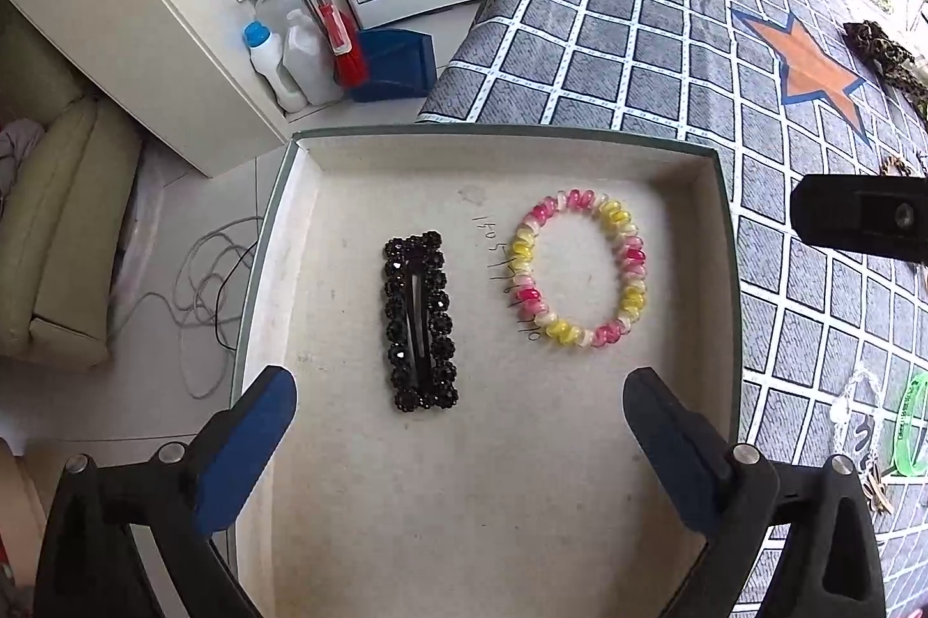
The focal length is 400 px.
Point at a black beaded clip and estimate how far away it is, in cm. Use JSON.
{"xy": [420, 351], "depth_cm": 16.8}
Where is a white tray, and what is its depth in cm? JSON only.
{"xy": [512, 518], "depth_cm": 14.7}
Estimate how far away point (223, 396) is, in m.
0.76
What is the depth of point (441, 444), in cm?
16.1
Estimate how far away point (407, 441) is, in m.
0.16
